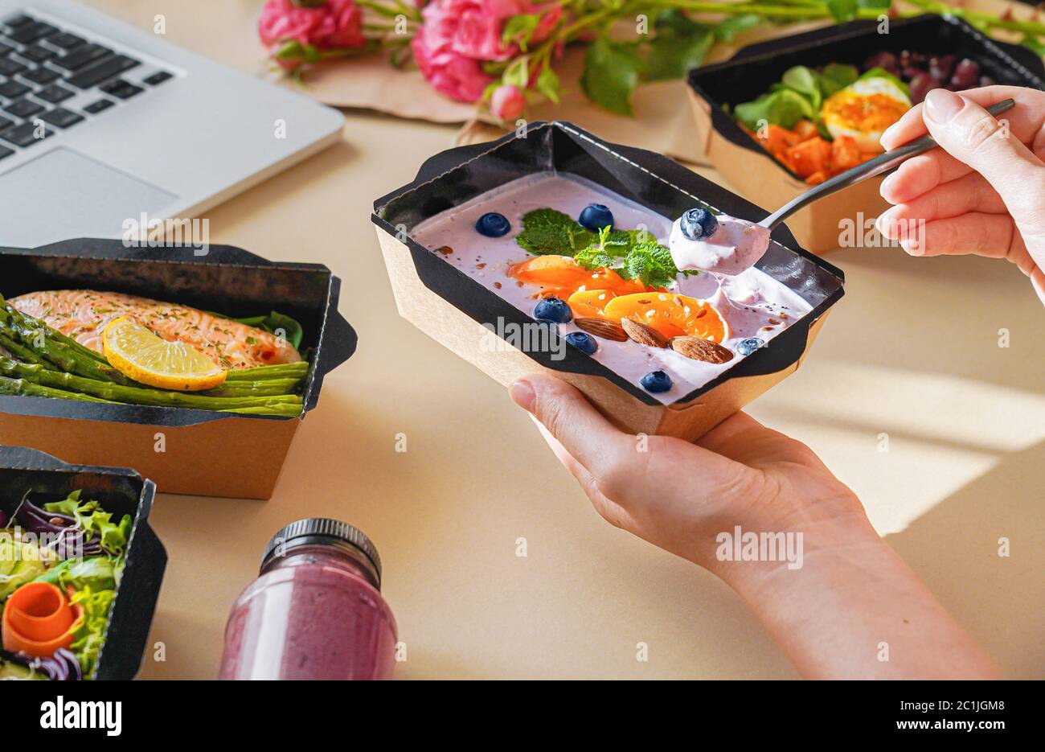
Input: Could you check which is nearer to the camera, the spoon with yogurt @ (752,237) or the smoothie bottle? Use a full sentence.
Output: Between the smoothie bottle and the spoon with yogurt @ (752,237), the nearer to the camera turns out to be the smoothie bottle.
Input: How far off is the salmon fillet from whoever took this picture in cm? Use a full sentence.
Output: From where the picture was taken, the salmon fillet is about 67.5 cm away.
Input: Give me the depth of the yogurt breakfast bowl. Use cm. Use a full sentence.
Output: The estimated depth of the yogurt breakfast bowl from the camera is 66.6 cm.
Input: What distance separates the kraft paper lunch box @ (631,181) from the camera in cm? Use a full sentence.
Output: The photo places the kraft paper lunch box @ (631,181) at a depth of 70.7 cm.
